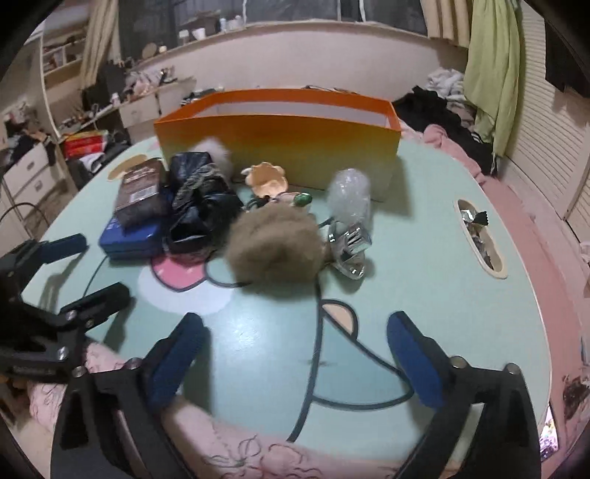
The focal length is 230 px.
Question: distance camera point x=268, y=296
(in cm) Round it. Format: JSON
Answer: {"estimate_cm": 12}

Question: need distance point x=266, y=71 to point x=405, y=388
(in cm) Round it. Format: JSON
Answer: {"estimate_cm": 157}

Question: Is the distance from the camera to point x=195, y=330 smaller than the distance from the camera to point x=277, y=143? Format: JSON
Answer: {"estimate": true}

